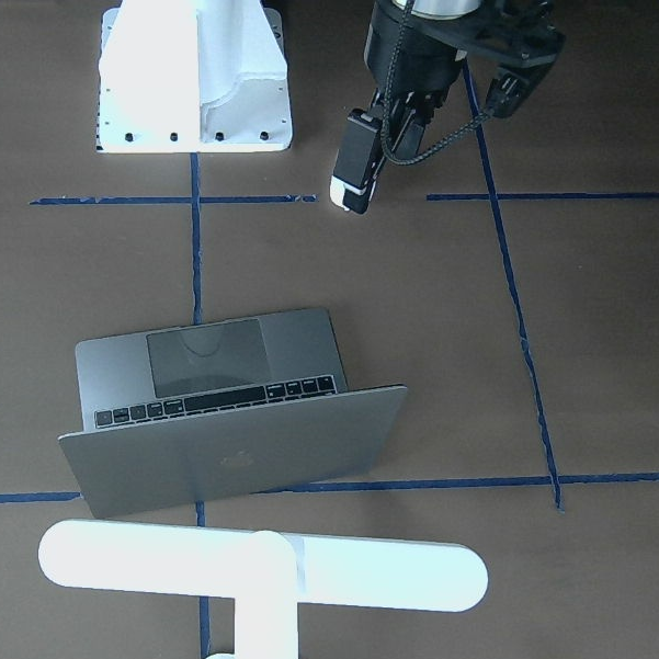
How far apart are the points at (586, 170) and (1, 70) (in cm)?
83.4
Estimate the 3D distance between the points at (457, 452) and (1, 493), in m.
0.512
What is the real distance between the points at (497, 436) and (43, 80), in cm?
78.6
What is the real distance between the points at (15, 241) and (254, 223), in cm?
30.6
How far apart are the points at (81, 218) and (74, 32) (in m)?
0.347
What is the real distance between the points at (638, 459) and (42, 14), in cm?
102.5
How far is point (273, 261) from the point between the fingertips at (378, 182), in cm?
30.3
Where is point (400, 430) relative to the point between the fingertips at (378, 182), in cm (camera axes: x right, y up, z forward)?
5.9, -22.9, 20.3
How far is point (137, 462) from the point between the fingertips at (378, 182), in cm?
33.1
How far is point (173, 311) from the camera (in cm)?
92.5
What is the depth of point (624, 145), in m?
1.070
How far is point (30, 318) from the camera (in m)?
0.917
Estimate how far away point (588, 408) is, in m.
0.896
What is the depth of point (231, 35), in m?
0.974
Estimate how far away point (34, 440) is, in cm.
85.0
